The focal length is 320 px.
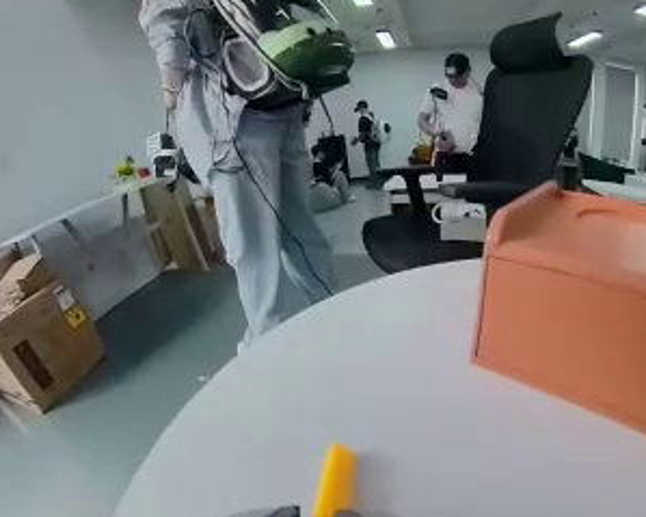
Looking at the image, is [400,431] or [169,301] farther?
[169,301]

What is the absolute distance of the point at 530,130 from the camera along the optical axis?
93.9cm

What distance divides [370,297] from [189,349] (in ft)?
5.06

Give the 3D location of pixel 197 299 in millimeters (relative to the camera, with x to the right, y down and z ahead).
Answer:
(-856, 254, 2152)

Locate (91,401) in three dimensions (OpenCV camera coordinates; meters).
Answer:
(-1.107, 0.605, 1.247)

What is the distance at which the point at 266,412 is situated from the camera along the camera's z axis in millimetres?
161

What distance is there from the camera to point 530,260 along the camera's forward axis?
0.423 feet

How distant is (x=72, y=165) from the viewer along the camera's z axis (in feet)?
6.92

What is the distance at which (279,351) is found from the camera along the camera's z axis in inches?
8.31

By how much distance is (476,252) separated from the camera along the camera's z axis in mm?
947

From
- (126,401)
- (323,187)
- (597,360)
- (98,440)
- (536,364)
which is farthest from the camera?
(323,187)

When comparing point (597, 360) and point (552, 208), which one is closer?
point (597, 360)

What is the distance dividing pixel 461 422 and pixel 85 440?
1.51 m

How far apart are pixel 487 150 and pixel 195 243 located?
2302mm

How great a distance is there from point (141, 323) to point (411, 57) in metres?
5.28

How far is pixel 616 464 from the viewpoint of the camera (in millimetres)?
89

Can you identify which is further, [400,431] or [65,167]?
[65,167]

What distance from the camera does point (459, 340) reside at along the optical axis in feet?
0.62

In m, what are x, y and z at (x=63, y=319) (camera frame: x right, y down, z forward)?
(-1.297, 0.225, 1.376)

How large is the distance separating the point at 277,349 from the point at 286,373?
27 millimetres

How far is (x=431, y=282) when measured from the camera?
266 mm

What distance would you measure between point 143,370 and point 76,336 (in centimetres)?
42.6

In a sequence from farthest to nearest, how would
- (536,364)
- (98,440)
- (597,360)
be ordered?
(98,440)
(536,364)
(597,360)
